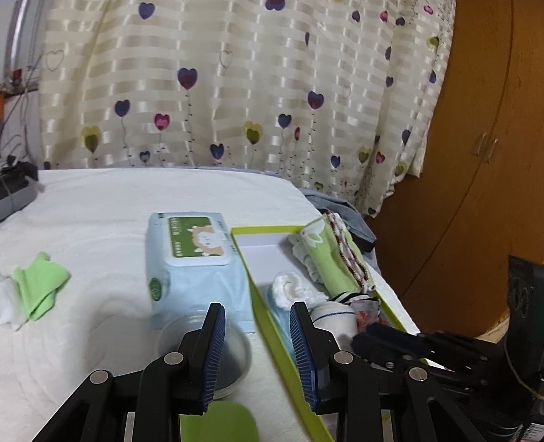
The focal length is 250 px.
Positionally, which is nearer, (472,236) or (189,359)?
(189,359)

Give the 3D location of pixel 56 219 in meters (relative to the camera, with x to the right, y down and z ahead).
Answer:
(-0.333, -0.012, 0.287)

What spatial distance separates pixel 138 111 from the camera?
543 millimetres

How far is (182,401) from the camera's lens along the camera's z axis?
0.058 m

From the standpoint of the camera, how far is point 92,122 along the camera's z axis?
18.92 inches

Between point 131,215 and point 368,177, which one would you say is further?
point 368,177

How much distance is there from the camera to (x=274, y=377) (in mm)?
202

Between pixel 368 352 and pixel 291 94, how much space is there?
716 mm

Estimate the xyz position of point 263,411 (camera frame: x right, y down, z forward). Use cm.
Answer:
(-0.5, 16.1, 17.1)

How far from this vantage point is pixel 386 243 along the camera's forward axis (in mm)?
1072

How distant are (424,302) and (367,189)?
21.20 inches

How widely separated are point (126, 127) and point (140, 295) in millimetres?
504

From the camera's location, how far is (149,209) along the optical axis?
14.65 inches

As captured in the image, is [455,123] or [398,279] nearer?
[455,123]

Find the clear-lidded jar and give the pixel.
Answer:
(234, 360)

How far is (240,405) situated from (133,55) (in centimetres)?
69.9

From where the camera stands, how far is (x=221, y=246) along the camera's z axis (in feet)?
0.783

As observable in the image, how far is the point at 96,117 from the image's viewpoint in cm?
48.0
